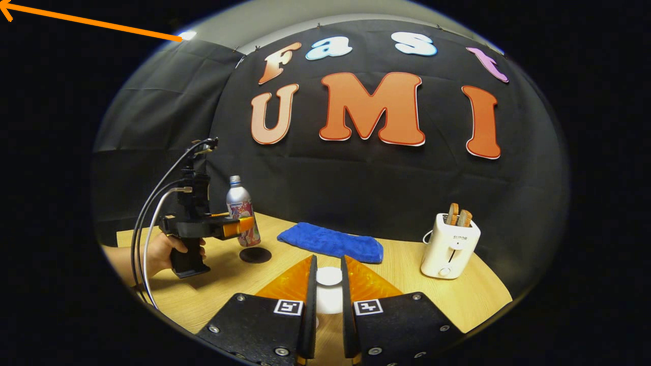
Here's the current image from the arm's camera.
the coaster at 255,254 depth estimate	39.6 cm.
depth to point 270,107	65.1 cm.
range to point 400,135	44.4 cm.
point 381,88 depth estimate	42.7 cm.
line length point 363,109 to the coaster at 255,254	61.8 cm.
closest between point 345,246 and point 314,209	Point 345,246.
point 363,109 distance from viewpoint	47.7 cm.
